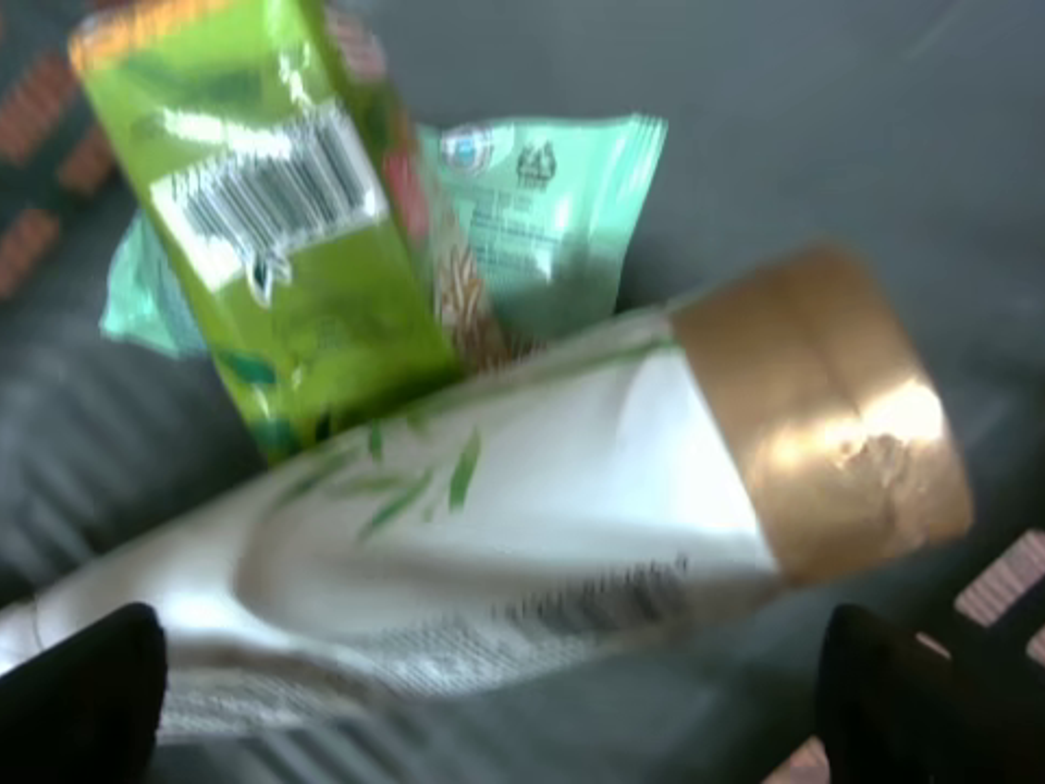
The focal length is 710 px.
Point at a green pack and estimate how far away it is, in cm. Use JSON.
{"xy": [266, 149], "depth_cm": 11.7}
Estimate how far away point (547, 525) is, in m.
0.098
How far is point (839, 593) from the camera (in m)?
0.189
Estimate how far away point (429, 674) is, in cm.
12.1
